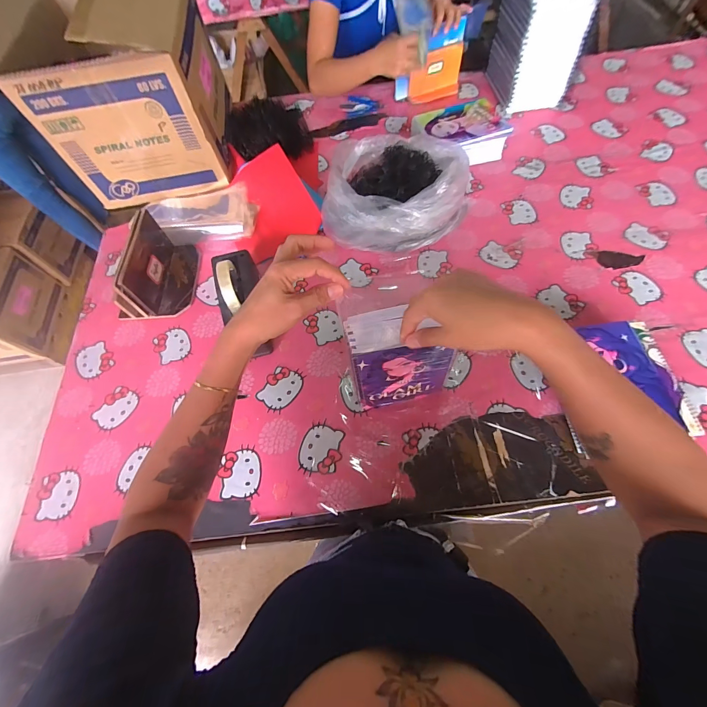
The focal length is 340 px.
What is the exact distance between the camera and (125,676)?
0.185 metres

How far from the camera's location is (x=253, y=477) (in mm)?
575

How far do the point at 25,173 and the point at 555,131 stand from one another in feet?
6.897

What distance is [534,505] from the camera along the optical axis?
53.3 centimetres

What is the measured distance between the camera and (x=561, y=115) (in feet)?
3.147

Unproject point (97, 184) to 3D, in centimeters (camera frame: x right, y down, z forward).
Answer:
(-64.7, -42.8, 85.3)

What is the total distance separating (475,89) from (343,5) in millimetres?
456

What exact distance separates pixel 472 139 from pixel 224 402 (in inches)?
34.74

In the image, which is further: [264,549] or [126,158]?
[264,549]

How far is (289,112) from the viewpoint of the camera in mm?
1032

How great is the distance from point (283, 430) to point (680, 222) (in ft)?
3.190

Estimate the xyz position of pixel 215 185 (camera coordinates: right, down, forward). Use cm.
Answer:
(-36.7, -44.8, 89.7)

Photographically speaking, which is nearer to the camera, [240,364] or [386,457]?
[240,364]

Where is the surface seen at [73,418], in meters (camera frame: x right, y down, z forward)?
(-0.537, 0.125, 0.646)

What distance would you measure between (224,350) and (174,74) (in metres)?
0.679

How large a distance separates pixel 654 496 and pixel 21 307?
7.559 ft

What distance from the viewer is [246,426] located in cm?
61.6

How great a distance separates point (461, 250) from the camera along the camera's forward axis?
766 millimetres

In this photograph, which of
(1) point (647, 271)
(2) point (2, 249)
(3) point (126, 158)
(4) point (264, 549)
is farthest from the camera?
(2) point (2, 249)

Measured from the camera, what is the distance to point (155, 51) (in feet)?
2.092

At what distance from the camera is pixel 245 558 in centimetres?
130.9

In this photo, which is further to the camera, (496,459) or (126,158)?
(126,158)

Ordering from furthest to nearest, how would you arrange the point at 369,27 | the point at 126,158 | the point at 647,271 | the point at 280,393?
1. the point at 369,27
2. the point at 126,158
3. the point at 647,271
4. the point at 280,393
